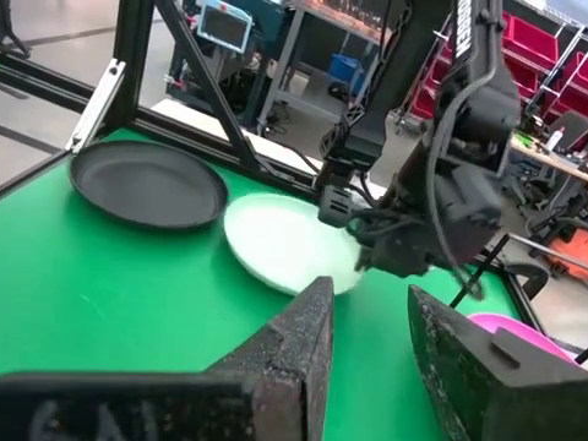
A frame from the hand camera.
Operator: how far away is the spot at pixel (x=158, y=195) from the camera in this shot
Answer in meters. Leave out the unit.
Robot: 0.522
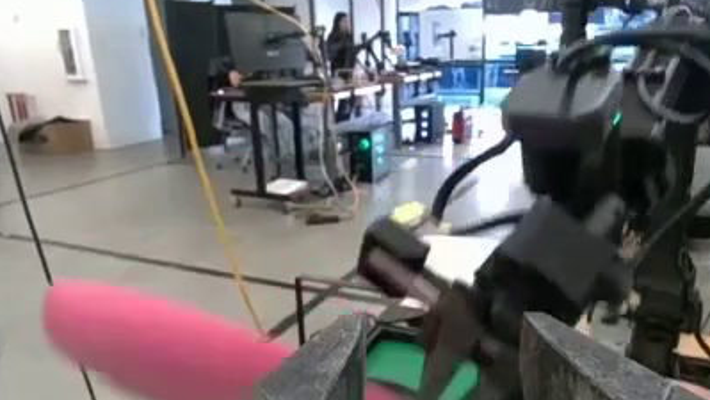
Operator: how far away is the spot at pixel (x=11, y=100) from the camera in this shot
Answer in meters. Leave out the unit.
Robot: 6.532
